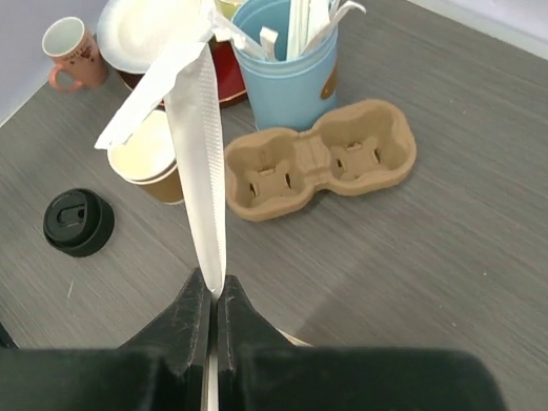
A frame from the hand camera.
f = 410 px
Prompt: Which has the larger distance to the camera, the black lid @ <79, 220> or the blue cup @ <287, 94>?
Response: the black lid

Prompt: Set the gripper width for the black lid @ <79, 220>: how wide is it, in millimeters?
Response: 88mm

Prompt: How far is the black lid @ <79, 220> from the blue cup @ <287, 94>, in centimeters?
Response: 29.8cm

